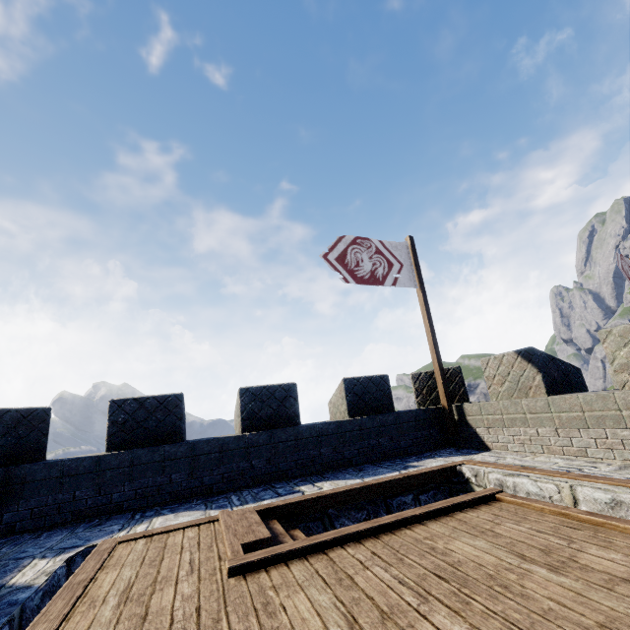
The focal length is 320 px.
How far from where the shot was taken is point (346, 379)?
795cm

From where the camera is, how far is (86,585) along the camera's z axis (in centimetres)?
290

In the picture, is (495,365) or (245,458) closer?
(245,458)

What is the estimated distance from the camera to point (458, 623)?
1.87 metres

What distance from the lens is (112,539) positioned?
4.06 meters

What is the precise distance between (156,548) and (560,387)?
7.29 meters

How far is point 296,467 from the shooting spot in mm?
6660

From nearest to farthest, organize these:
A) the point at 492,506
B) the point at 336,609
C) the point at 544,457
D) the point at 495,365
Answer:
the point at 336,609
the point at 492,506
the point at 544,457
the point at 495,365

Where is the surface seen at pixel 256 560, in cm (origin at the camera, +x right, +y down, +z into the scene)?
(-53, 223, 286)

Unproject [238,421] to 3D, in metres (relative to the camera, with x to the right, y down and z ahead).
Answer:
(-1.71, 2.39, 7.05)

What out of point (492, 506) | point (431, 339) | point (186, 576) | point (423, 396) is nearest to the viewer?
point (186, 576)

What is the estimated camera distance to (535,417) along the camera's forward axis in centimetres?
601

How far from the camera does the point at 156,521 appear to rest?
4789 mm

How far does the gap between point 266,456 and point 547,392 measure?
18.7 ft

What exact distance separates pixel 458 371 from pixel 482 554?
21.2 feet

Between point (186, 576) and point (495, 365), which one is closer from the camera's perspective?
point (186, 576)

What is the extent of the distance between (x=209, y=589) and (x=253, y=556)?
0.43 metres

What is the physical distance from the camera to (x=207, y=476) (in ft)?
19.9

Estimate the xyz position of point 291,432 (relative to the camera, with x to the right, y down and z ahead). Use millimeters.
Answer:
(-502, 2554, 6840)

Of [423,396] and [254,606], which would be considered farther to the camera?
[423,396]

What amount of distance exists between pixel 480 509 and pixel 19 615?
459cm

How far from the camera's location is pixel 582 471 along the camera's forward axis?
15.1 ft

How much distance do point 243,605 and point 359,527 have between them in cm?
140
